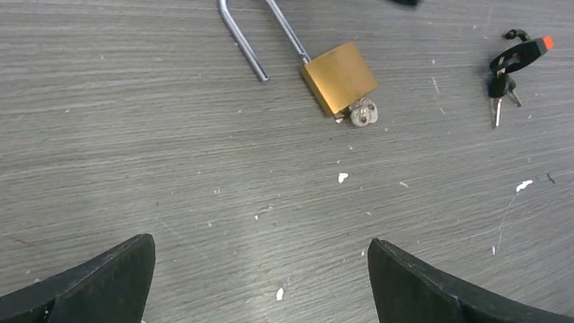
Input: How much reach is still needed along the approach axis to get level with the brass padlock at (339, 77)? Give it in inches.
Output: 7.2
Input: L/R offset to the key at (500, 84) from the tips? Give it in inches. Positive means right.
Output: 9.6
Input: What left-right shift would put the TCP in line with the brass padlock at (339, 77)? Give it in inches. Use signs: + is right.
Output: 2.3
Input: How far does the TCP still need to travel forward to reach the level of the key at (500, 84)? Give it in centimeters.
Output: 25.8
